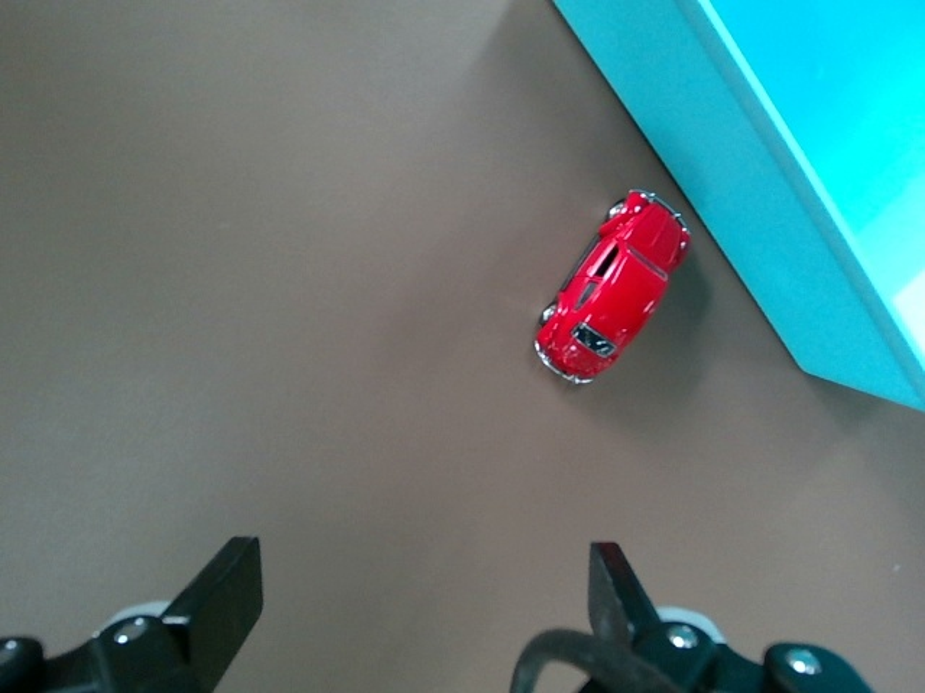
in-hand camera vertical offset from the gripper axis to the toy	up by 7.7cm
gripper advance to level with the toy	9.9cm
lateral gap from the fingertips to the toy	right by 7.9cm
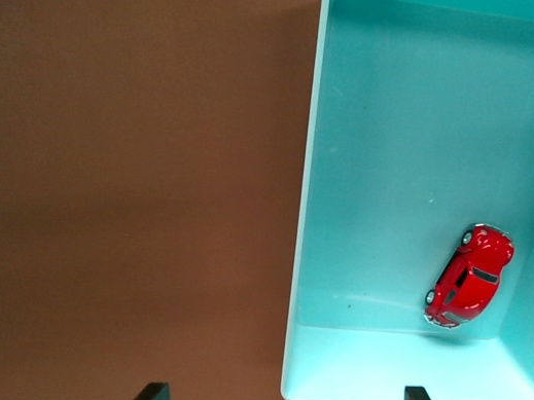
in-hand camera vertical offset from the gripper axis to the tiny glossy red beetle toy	up by 1.1cm
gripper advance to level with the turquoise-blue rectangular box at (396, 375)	19.2cm
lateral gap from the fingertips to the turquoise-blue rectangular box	right by 8.6cm
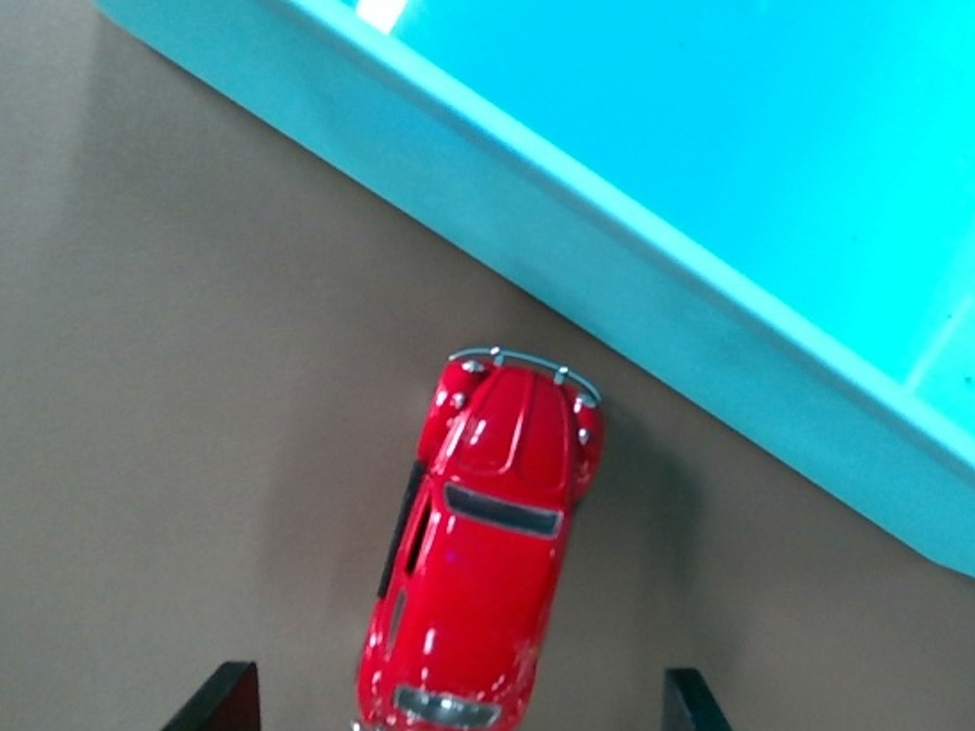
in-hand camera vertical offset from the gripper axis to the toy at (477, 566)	up by 3.2cm
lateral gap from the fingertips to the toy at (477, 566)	right by 0.3cm
